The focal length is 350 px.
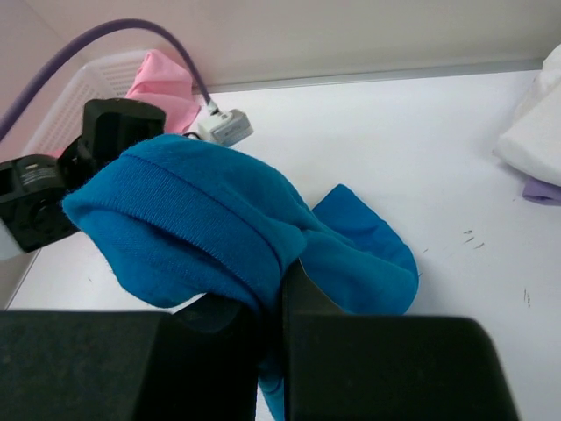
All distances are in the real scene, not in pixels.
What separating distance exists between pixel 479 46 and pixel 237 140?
1.516 feet

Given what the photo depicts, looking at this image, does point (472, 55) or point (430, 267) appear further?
point (472, 55)

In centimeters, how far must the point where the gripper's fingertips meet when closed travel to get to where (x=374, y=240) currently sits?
33.8

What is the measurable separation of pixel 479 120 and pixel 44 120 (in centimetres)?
87.7

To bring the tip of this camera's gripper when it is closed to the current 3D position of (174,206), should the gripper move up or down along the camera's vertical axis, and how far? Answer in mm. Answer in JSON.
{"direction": "up", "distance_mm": 19}

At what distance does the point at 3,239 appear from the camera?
0.283 metres

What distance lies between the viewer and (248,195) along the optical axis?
108 mm

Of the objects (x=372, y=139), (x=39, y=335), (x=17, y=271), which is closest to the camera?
(x=39, y=335)

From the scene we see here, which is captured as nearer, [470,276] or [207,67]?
[470,276]

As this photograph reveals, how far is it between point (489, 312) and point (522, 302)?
0.038 m

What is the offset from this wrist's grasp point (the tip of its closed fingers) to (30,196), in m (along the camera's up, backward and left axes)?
(0.028, -0.133, 0.208)

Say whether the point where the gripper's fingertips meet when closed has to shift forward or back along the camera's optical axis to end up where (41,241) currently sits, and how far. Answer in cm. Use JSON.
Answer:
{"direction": "forward", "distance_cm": 15.7}

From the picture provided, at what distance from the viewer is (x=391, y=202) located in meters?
0.506

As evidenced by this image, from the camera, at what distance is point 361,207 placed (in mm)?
504

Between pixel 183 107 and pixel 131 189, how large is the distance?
2.355ft

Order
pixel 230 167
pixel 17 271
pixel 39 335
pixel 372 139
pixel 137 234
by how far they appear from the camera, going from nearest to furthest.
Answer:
pixel 39 335
pixel 137 234
pixel 230 167
pixel 372 139
pixel 17 271

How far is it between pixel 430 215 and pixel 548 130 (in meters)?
0.168

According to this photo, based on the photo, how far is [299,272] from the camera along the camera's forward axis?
0.363 ft

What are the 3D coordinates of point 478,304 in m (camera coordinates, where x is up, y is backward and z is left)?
(-0.115, -0.407, -0.227)

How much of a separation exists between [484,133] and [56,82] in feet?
2.937

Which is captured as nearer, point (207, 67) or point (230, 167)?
point (230, 167)

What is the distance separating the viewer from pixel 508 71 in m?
0.549

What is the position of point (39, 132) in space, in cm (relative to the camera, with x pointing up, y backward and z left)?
(16.6, -75.3, 55.2)

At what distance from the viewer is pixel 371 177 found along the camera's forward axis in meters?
0.537

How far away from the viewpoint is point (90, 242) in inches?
26.71

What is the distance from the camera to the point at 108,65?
2.672ft

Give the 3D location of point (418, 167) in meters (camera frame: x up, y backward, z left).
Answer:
(0.062, -0.518, -0.197)
